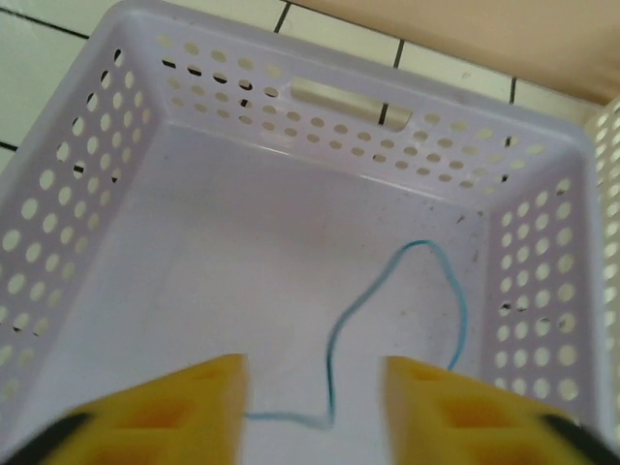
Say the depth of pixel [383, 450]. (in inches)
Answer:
8.0 inches.
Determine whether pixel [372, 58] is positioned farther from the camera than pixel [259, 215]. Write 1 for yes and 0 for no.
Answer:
1
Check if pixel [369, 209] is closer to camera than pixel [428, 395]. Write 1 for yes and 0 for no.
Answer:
0
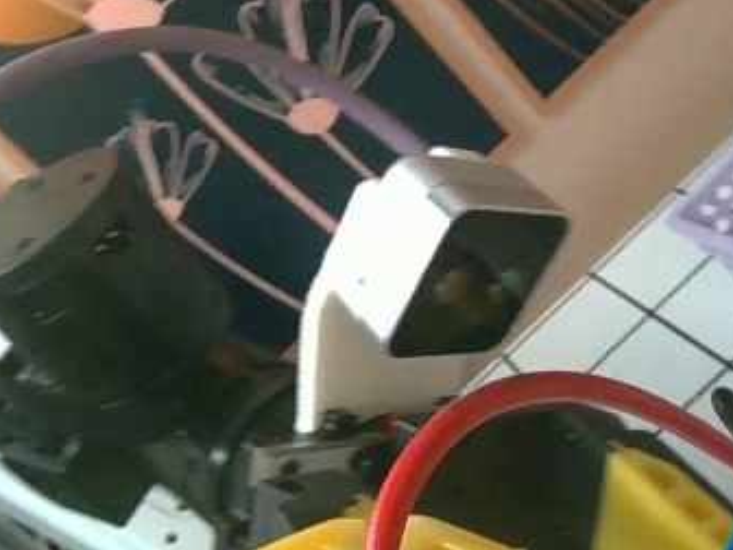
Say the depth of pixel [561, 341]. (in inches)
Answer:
26.8 inches.
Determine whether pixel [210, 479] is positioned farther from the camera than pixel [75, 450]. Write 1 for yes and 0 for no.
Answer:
0
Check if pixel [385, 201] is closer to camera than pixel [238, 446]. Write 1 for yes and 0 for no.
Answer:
1
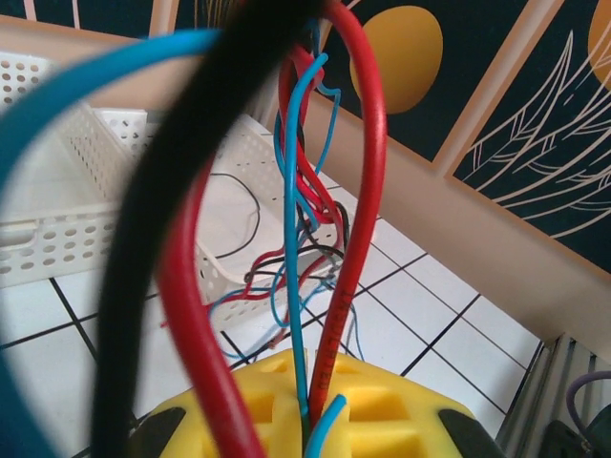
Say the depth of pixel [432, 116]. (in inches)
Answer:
25.1 inches.
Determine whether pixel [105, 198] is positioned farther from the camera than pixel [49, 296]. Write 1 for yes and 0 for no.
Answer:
1
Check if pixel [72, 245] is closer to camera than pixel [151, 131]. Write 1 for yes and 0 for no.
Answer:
1
